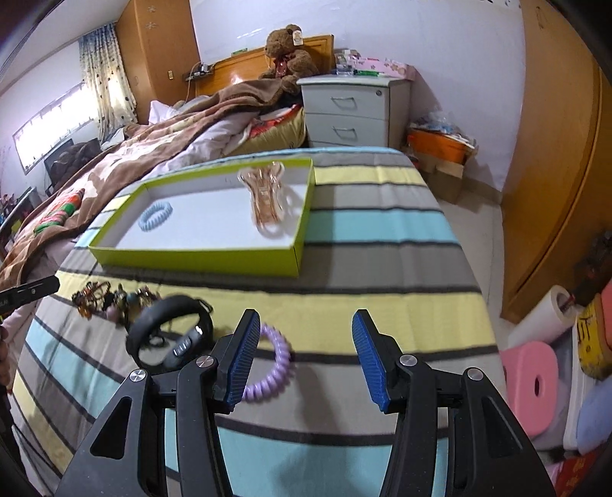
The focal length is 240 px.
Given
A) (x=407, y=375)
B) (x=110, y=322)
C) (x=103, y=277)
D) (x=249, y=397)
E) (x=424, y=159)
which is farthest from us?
(x=424, y=159)

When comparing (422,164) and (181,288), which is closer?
(181,288)

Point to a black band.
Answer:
(179, 300)

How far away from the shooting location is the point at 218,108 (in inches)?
34.70

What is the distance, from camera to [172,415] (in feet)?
0.367

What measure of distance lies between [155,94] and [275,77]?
51.95 inches

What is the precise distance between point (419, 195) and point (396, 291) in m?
0.140

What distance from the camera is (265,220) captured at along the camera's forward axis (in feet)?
0.712

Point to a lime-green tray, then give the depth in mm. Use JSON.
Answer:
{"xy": [191, 261], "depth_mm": 184}

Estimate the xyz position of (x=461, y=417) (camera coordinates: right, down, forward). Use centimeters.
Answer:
(4.9, 5.0, 4.8)

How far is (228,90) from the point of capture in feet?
3.126

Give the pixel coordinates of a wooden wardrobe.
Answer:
(554,153)

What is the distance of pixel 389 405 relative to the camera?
6.1 cm

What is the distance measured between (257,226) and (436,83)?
4.116ft

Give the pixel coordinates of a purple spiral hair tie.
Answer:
[277,363]

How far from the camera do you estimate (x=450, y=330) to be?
0.441 ft

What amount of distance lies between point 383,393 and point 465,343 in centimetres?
10.4

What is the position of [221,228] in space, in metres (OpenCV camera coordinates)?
(-0.087, -0.030, 0.236)

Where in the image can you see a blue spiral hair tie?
(145,221)

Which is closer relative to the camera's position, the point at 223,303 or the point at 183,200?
the point at 223,303

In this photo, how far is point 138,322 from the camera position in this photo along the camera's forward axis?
0.106m

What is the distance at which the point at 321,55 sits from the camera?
949mm
